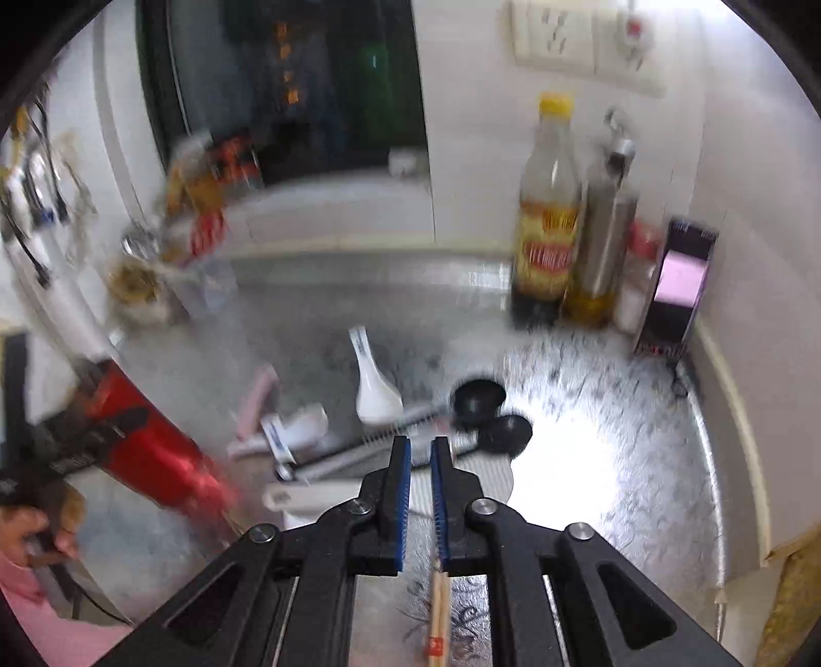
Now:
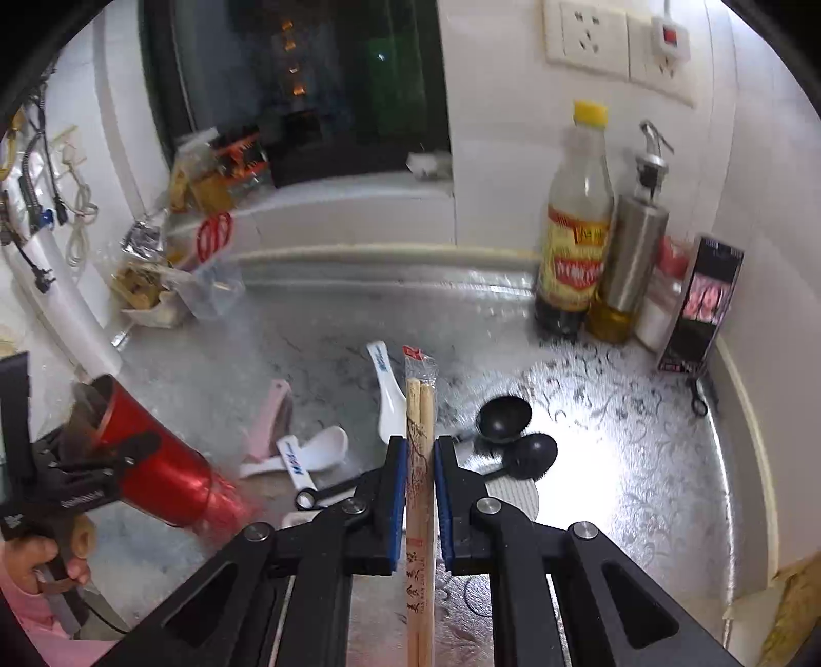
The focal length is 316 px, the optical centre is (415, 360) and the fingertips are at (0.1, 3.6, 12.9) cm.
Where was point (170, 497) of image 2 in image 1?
[159, 476]
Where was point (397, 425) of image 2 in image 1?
[374, 404]
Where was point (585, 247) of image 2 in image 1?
[554, 233]
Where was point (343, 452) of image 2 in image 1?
[323, 431]
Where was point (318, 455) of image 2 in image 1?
[300, 434]
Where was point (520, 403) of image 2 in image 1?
[494, 384]
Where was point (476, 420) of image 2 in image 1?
[452, 401]
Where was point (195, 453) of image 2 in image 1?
[186, 437]
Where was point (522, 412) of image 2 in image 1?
[496, 393]
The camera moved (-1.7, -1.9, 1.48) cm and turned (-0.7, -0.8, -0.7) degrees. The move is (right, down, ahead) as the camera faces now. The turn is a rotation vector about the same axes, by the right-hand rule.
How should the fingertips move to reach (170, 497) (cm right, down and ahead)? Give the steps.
Match in image 1: (159, 476)
Lens distortion: too large to triangulate
Estimated depth ≈ 18.9 cm
Right of the camera ≈ -20.9 cm
Down from the camera ≈ 11.7 cm
From the fingertips = (right, down, depth) − fingertips = (-20.9, 11.7, 18.9) − (0.1, 3.6, 12.9) = (-21.0, 8.1, 6.0) cm
Between the fingers? no
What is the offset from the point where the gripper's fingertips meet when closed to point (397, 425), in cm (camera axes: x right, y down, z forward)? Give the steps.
Match in image 1: (374, 404)
Lens distortion: small
Without the rotation = (374, 404) rotated by (0.7, 0.8, 0.7) degrees = (378, 400)
Parallax in y = 400 − 425 = -25 px
Pixels from centre = 400 − 360 = 40 px
Depth = (focal length × move down − pixels from centre × move ahead) / parallax = (316 × (-1.9) − 40 × 1.48) / (-25) = (-600.4 − 59.2) / (-25) = -659.6 / (-25) = 26.4 cm
Right of the camera = (x − centre x) × depth / focal length = (397 − 415) × 26.4 / 316 = -1.5 cm
Down from the camera = (y − centre y) × depth / focal length = (425 − 360) × 26.4 / 316 = 5.4 cm
From the fingertips = (right, down, depth) − fingertips = (-1.5, 5.4, 26.4) − (0.1, 3.6, 12.9) = (-1.6, 1.8, 13.5) cm
Between the fingers? no
